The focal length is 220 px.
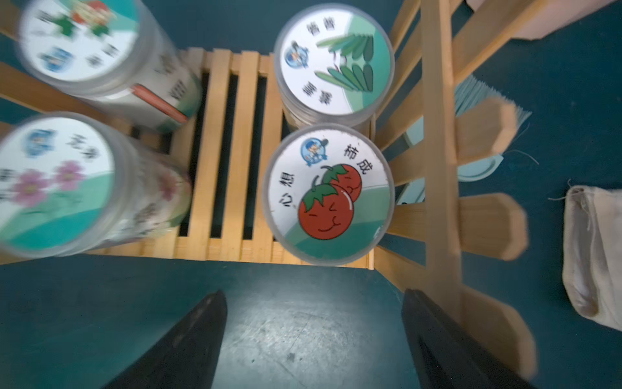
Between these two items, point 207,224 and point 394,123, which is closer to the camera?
point 394,123

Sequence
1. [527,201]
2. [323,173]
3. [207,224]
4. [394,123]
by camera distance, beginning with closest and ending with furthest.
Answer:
1. [323,173]
2. [394,123]
3. [207,224]
4. [527,201]

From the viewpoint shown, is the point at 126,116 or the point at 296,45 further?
the point at 126,116

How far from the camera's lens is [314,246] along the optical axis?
13.0 cm

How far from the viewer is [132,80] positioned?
0.528 feet

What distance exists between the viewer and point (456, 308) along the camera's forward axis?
0.090 m

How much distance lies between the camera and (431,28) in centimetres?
12.4

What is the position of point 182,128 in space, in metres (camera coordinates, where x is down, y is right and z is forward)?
(-0.053, -0.136, 0.229)

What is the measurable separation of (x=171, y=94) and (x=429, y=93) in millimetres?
205

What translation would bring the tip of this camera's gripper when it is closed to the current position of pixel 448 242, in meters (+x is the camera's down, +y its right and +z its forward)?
(-0.026, 0.060, 0.001)

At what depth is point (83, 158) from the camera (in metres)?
0.134

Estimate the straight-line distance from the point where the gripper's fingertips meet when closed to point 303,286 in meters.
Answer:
0.145

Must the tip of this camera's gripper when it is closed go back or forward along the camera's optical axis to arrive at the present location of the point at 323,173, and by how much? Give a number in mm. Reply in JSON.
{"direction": "forward", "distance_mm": 43}

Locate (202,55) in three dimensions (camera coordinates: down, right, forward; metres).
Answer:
(-0.131, -0.122, 0.242)

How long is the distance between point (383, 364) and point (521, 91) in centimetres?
34.1

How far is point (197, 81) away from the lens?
0.735 feet

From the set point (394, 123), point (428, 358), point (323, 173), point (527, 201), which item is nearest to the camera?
point (428, 358)

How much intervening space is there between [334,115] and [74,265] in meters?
0.299

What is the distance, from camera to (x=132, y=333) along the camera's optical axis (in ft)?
0.715

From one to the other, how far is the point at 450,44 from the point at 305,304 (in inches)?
9.13

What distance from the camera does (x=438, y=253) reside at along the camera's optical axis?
0.338ft

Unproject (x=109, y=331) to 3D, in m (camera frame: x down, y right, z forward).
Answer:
(0.139, -0.202, 0.217)

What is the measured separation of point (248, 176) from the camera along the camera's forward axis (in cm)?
22.7

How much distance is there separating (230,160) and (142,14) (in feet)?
0.398

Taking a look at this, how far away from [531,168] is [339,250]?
0.923 feet

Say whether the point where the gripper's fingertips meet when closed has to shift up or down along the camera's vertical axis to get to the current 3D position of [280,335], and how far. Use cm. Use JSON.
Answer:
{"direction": "down", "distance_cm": 9.5}

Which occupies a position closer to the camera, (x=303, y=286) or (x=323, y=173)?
(x=323, y=173)
